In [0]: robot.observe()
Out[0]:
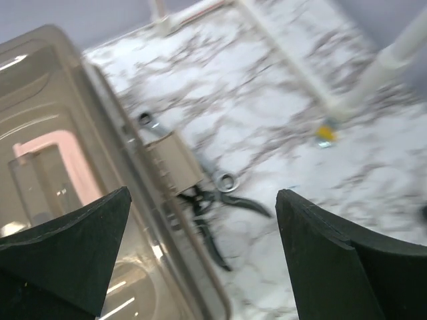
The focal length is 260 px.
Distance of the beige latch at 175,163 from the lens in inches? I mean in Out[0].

In camera coordinates, the beige latch at 175,163 has a depth of 15.0 inches.

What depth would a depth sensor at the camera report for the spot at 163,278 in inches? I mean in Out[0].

The z-distance from the camera to the spot at 163,278 is 8.7 inches.

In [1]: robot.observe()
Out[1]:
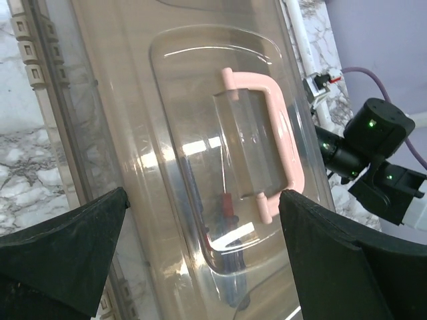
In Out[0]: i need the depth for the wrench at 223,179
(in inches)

As far as I can tell, the wrench at 223,179 is 18.4 inches from the camera.

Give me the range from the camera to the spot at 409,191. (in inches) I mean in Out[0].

Measured from the camera, the spot at 409,191 is 17.8 inches away.

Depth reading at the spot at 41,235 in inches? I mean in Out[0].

Seen from the camera, the spot at 41,235 lies at a depth of 3.2 inches.

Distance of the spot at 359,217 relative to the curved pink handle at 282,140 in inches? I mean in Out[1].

Straight-line distance, the curved pink handle at 282,140 to the spot at 359,217: 22.6 inches.

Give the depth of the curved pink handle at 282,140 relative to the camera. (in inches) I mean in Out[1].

The distance from the camera to the curved pink handle at 282,140 is 8.5 inches.

